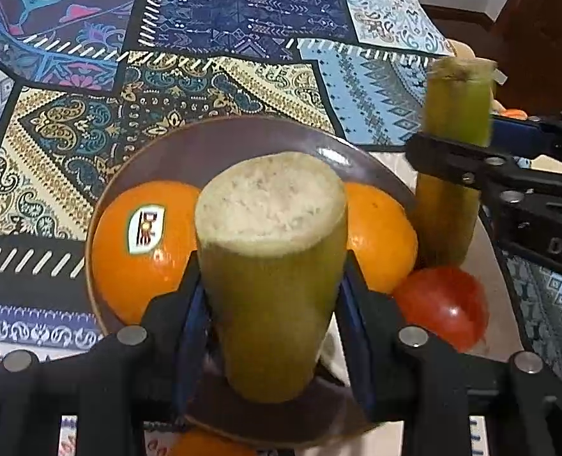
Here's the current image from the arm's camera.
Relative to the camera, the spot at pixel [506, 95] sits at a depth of 1594 millimetres.
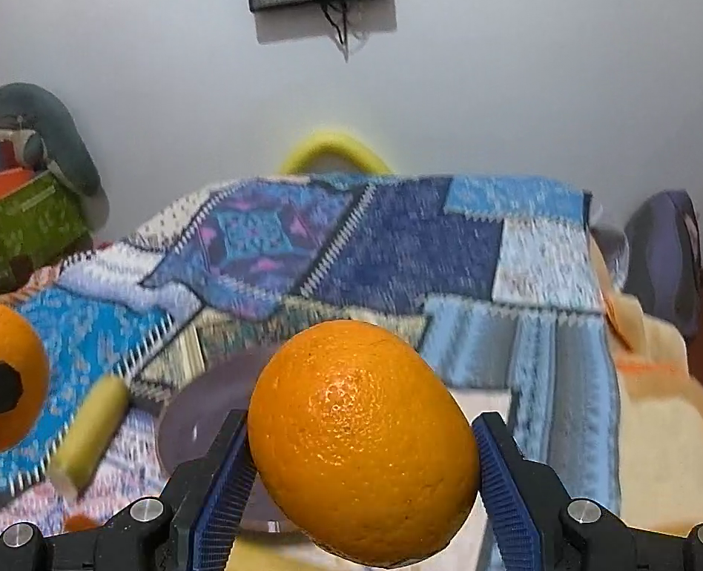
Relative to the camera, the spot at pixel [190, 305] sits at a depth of 475 millimetres.
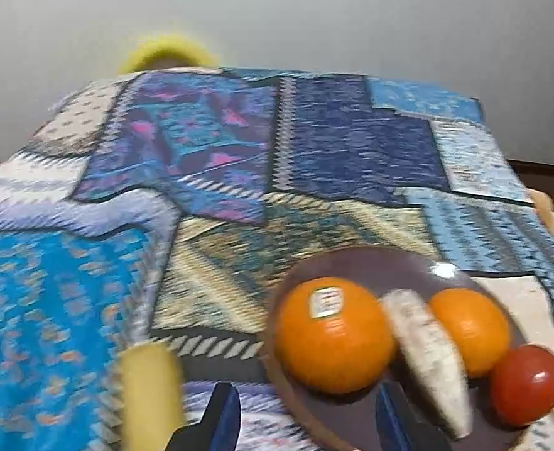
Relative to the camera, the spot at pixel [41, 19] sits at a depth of 908 millimetres.
